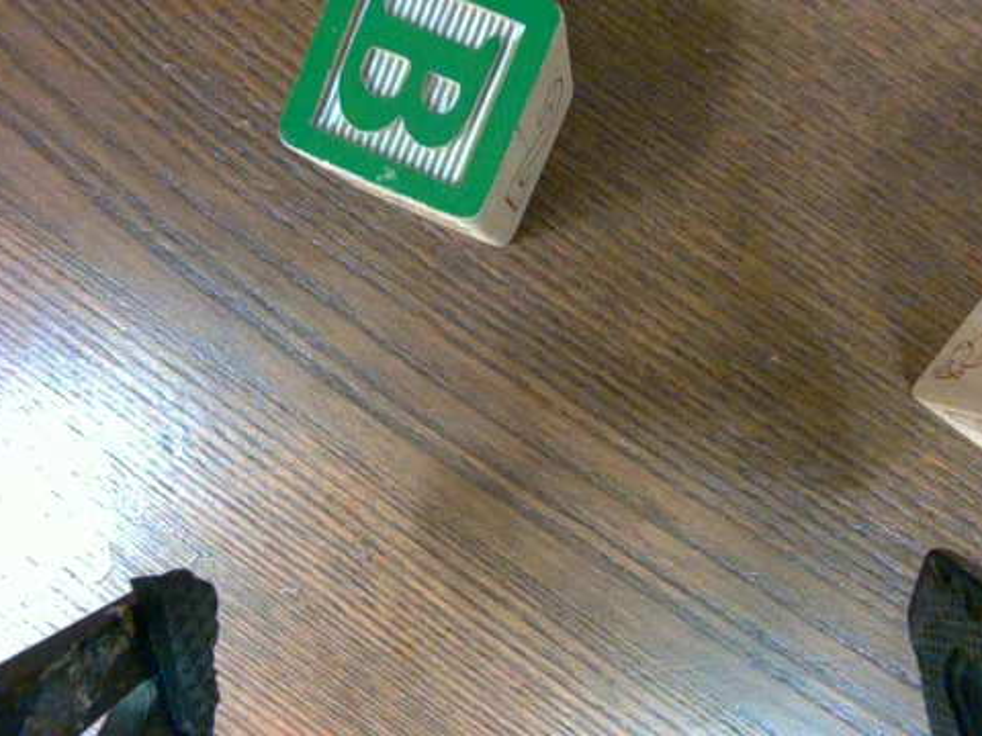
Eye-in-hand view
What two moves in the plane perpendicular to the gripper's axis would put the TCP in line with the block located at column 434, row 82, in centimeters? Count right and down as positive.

-1.3, -6.8

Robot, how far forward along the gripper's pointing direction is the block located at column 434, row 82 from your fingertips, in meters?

0.023

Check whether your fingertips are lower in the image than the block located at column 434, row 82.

yes

